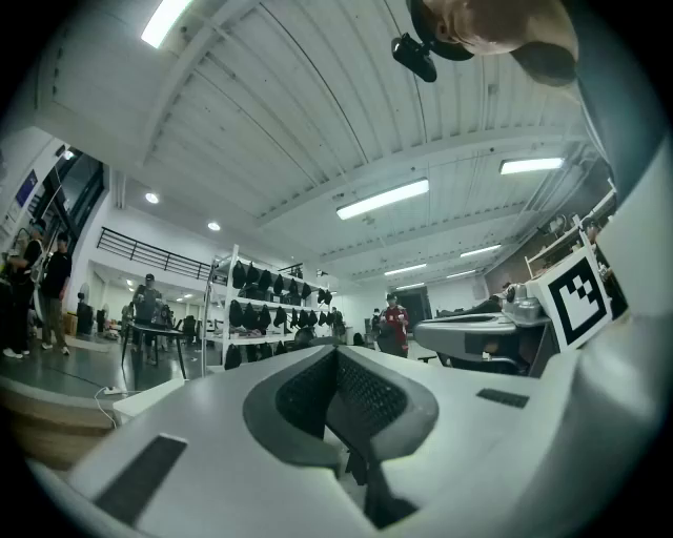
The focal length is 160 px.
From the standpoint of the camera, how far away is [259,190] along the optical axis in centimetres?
199.6

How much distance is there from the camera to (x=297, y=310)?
7.362 feet

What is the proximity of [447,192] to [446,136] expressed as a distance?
1.073 meters

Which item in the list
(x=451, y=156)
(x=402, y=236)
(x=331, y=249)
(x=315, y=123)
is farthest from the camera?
(x=331, y=249)

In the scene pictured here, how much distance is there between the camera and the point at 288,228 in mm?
2943

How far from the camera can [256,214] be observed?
247.0 cm

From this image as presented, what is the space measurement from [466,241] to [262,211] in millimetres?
5133

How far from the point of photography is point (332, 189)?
191.7 centimetres

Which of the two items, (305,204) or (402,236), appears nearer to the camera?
(305,204)

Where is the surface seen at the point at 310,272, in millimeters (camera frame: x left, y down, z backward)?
(599, 103, -3806)

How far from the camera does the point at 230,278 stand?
57.14 inches

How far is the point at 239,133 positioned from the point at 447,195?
10.050 ft

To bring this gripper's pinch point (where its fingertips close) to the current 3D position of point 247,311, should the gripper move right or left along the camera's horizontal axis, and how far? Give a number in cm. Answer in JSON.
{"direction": "left", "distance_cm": 91.8}

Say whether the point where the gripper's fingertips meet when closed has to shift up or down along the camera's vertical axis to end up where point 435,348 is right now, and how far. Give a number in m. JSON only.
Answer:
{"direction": "down", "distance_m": 0.028}

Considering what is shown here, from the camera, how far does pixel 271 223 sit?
7.995 feet

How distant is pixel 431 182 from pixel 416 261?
328.5 cm

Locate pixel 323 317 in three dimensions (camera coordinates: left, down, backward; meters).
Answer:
(0.217, 0.881, -2.752)

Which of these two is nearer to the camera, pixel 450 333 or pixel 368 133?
pixel 450 333

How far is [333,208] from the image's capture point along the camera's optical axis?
8.260 ft

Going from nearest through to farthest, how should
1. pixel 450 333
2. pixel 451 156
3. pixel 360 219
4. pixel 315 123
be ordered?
1. pixel 450 333
2. pixel 315 123
3. pixel 451 156
4. pixel 360 219

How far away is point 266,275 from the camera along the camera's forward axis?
1795mm

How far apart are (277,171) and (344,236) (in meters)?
1.964

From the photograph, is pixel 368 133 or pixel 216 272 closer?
pixel 368 133

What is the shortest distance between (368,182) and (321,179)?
0.619m

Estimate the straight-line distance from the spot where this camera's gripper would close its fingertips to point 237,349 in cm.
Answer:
165.9

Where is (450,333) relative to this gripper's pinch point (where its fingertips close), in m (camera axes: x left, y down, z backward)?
(-0.099, 0.008, -0.014)

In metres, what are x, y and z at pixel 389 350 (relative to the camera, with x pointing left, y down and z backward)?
(-0.673, 1.026, -1.803)
